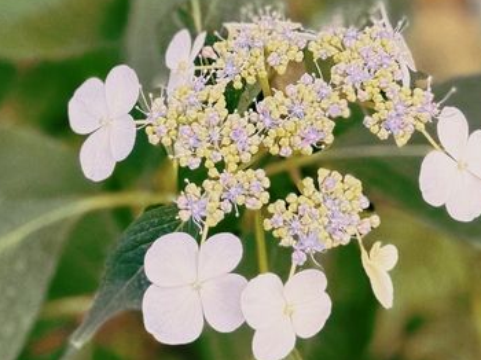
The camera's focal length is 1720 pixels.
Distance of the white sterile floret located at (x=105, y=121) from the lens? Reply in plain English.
The white sterile floret located at (x=105, y=121) sits about 14.3 inches away.

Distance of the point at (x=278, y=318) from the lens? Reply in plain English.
The point at (x=278, y=318) sits about 13.3 inches away.

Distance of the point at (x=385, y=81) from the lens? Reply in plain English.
The point at (x=385, y=81) sits about 13.9 inches away.

